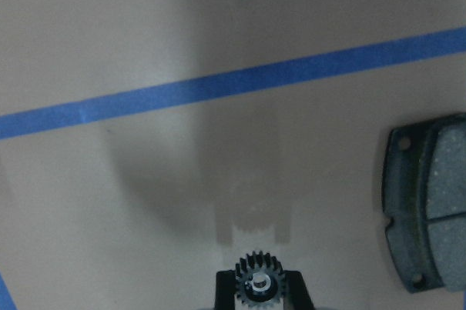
Checking: how far is the bearing gear @ (259,285) from my camera right now? (in mm) Answer: 149
